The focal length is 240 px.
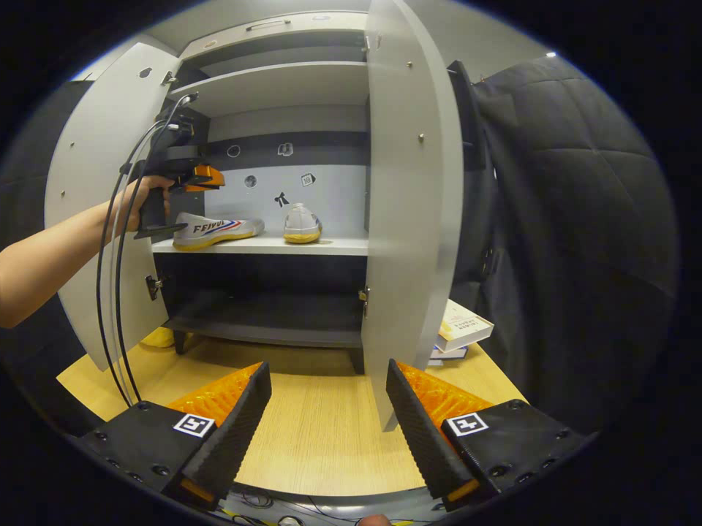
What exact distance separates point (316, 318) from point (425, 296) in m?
0.36

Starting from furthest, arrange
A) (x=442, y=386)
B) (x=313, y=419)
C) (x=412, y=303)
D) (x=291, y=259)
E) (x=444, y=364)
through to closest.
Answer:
(x=291, y=259)
(x=444, y=364)
(x=313, y=419)
(x=412, y=303)
(x=442, y=386)

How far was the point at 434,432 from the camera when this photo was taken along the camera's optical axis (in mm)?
62

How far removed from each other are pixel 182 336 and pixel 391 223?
1.828 ft

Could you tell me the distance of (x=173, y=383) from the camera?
0.33 metres

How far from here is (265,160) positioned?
57.9 centimetres

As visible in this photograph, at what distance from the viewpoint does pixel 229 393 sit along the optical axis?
0.09 meters

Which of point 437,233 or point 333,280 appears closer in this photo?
point 437,233

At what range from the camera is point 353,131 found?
57.0 centimetres

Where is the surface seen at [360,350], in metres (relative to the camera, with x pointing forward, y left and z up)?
(0.461, -0.024, -0.208)

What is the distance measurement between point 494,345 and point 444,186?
1.10 m

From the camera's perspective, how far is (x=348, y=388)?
41.2 centimetres

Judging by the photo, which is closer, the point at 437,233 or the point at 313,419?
the point at 437,233

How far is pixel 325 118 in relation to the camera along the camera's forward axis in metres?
0.55

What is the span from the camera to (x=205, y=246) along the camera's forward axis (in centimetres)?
37.5

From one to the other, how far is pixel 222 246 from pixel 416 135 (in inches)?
14.59

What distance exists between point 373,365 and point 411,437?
25.0 centimetres

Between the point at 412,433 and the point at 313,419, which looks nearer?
the point at 412,433

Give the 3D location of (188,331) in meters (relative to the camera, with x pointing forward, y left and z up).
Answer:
(0.392, 0.346, -0.166)

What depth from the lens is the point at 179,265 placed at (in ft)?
1.54

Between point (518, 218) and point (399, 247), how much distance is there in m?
0.85

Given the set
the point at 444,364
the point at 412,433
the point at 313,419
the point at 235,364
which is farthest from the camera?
the point at 444,364

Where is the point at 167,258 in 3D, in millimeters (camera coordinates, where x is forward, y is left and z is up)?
(420, 422, 14)
